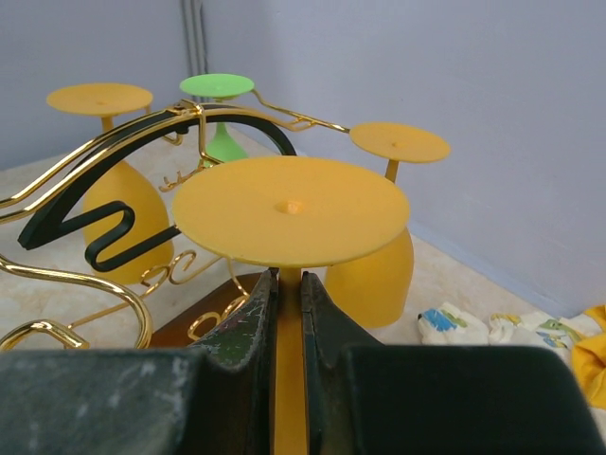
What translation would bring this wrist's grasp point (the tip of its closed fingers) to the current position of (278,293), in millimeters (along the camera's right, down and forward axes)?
(-4, 1, -25)

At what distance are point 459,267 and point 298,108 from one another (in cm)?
42.7

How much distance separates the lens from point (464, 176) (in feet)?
1.78

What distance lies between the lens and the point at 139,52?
80.2 cm

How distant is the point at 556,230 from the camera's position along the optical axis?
480 millimetres

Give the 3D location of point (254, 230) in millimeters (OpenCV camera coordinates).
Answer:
(-14, 0, 106)

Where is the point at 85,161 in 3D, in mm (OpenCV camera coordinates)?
(-117, -37, 199)

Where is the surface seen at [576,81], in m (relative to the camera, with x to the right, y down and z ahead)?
(0.301, -0.165, 0.404)

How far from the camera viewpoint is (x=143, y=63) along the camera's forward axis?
2.682 feet

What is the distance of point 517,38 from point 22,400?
0.54 metres

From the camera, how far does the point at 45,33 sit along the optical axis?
67.5 cm

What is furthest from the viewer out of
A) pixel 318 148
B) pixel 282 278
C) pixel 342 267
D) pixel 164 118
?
pixel 318 148

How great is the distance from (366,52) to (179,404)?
0.63 m

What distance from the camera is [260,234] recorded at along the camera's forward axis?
10.5cm

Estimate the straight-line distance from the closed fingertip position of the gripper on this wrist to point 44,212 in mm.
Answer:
143

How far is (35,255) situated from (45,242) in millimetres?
400

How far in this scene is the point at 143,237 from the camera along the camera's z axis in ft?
1.12

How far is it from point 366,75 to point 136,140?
1.564 ft

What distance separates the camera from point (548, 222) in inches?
19.04

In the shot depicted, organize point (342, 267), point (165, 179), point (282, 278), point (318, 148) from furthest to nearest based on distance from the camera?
1. point (318, 148)
2. point (165, 179)
3. point (342, 267)
4. point (282, 278)

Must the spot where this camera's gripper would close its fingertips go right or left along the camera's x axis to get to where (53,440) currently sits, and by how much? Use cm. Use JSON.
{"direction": "left", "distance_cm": 1.6}

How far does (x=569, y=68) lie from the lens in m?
0.40

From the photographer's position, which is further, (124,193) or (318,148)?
(318,148)

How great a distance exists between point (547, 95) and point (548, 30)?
6.8cm

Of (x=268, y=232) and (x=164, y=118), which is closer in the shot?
(x=268, y=232)

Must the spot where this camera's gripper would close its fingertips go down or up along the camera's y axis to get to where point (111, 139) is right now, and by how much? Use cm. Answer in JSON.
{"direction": "up", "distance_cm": 7.1}

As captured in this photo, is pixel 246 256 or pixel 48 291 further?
pixel 48 291
